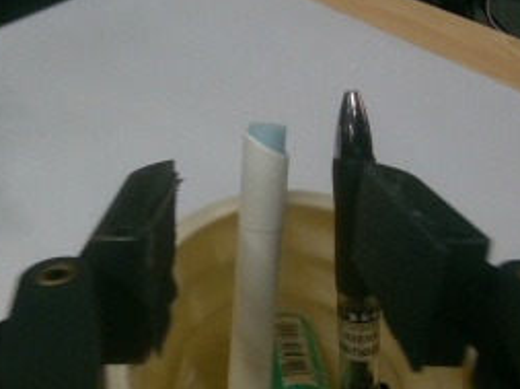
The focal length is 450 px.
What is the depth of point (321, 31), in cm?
36.8
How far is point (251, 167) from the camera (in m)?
0.12
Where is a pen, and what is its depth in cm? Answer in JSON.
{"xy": [358, 311], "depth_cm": 10.8}
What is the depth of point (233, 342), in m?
0.13
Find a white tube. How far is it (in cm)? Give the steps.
Position in the image: (264, 157)
Edges: (236, 271), (275, 274)
Size in pixels = sqrt((275 - 236)^2 + (274 - 271)^2) = 39 px
True size: about 1.1 cm
Distance from the camera = focal length * true size / size in pixels = 450 * 1.1 / 39 = 12.7 cm
